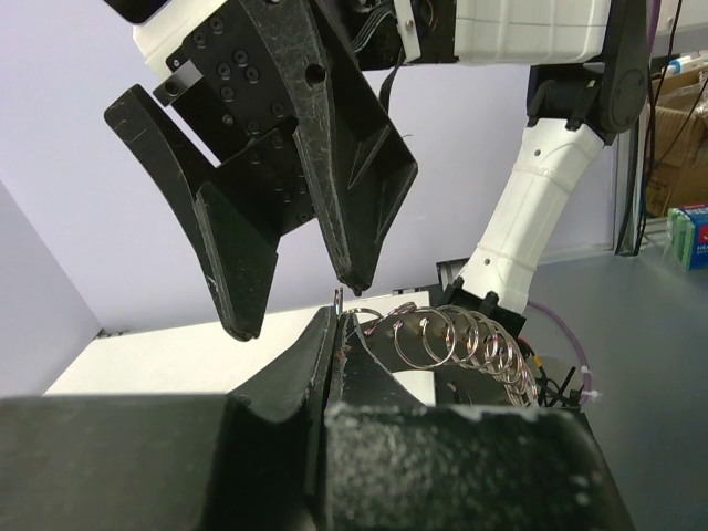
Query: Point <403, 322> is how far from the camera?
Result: Approximately 15.8cm.
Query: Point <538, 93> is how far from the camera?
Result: Approximately 43.4cm.
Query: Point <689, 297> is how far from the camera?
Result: Approximately 58.2cm.
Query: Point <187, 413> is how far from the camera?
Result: Approximately 3.3cm.
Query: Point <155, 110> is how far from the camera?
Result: Approximately 19.1cm.
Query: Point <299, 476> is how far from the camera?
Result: Approximately 5.7cm.
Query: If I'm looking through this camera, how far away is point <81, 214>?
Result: Approximately 81.6cm.
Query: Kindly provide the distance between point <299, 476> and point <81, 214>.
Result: Approximately 92.1cm.
